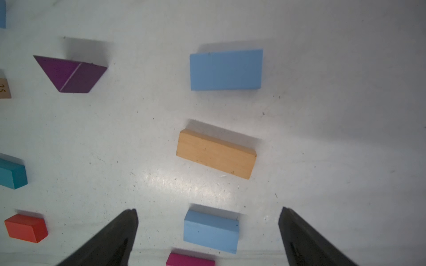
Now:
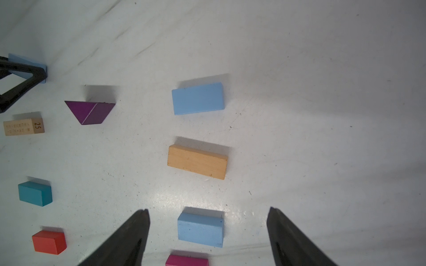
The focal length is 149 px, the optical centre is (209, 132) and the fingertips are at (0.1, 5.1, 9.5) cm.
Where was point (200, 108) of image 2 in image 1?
[229, 84]
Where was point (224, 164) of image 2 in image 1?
[252, 160]
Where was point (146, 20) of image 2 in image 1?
out of view
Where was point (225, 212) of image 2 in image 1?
[242, 214]
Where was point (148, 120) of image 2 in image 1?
[151, 94]
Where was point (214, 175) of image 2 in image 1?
[237, 172]
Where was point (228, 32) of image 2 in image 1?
out of view
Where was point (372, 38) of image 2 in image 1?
out of view
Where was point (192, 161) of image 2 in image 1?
[210, 153]
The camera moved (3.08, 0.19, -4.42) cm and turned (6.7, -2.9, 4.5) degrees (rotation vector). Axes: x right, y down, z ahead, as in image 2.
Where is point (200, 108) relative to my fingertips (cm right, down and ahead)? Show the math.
Match in image 1: (229, 84)
Lens distortion: small
With the camera's turn undone = (229, 84) rotated by (-6.7, 2.9, -4.5) degrees = (233, 101)
Disparity in x = 233 - 200 = 33 px
Pixels from centre = 233 - 209 = 24 px
Depth = (focal length × move right - pixels from centre × move ahead) / disparity = (149 × 3.08 - 24 × (-4.42)) / 33 = (458.92 - (-106.08)) / 33 = 565 / 33 = 17.1 cm
Right of the camera ≈ -1.0 cm
Down from the camera ≈ -2.6 cm
Offset = (right, down, depth) - fingertips = (-1.0, -2.6, 17.1) - (0.1, 5.1, 9.5) = (-1.1, -7.7, 7.6) cm
Between the fingers? no
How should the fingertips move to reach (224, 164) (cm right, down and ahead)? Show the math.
Match in image 1: (252, 160)
Lens distortion: small
With the camera's turn undone = (252, 160) rotated by (-6.7, 2.9, -4.5) degrees = (265, 175)
Disparity in x = 265 - 224 = 41 px
Pixels from centre = 265 - 209 = 56 px
Depth = (focal length × move right - pixels from centre × move ahead) / disparity = (149 × 3.08 - 56 × (-4.42)) / 41 = (458.92 - (-247.52)) / 41 = 706.44 / 41 = 17.2 cm
Right of the camera ≈ 1.8 cm
Down from the camera ≈ 3.3 cm
Offset = (right, down, depth) - fingertips = (1.8, 3.3, 17.2) - (0.1, 5.1, 9.5) = (1.7, -1.8, 7.7) cm
Between the fingers? no
